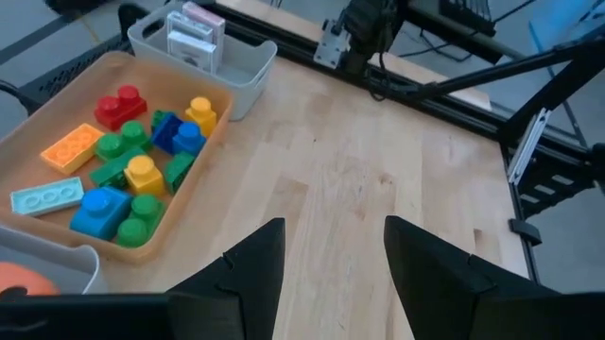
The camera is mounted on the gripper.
For a 3.3in opening, is the flat orange brick narrow enough? -> yes
